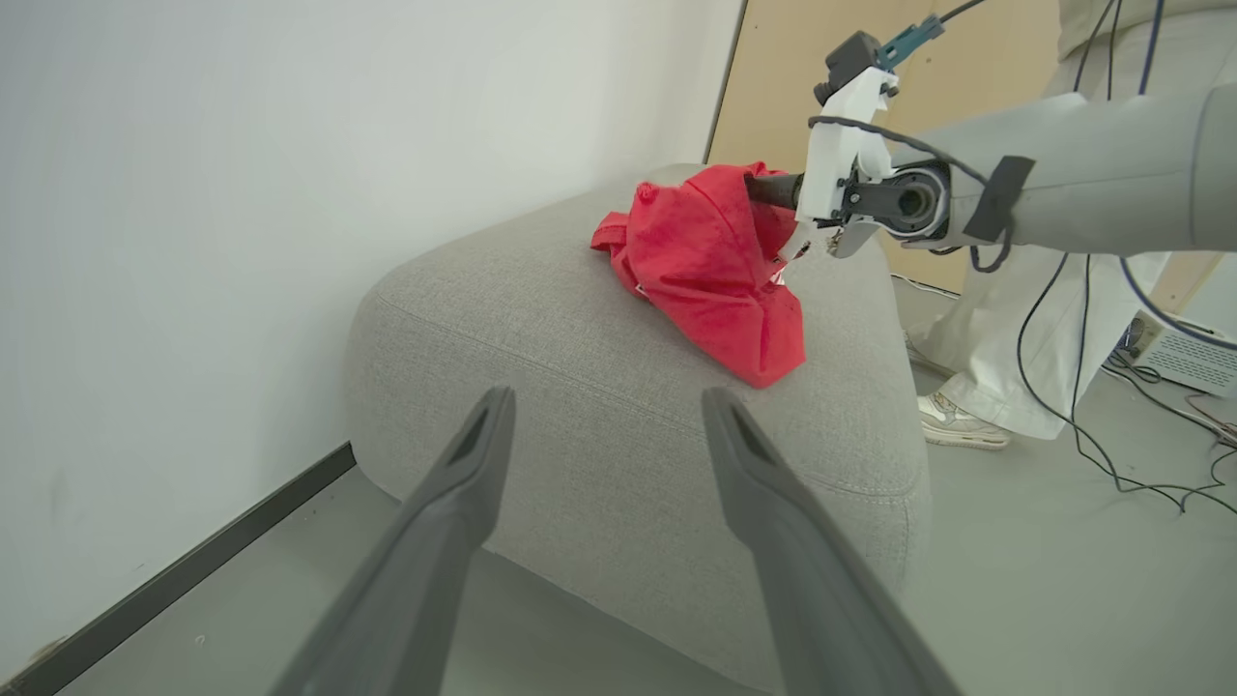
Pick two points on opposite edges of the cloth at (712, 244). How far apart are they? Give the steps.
True span: about 17.2 cm
Edge pixels: (657, 185), (803, 341)
Span in pixels = sqrt((803 - 657)^2 + (341 - 185)^2) = 214 px
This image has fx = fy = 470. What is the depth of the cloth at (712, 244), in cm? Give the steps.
Distance = focal length * true span / span in pixels = 470 * 17.2 / 214 = 37.8 cm
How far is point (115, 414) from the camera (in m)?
0.364
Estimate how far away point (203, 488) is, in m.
0.466
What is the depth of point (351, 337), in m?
0.450
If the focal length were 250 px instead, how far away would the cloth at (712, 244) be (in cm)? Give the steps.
Distance = focal length * true span / span in pixels = 250 * 17.2 / 214 = 20.1 cm
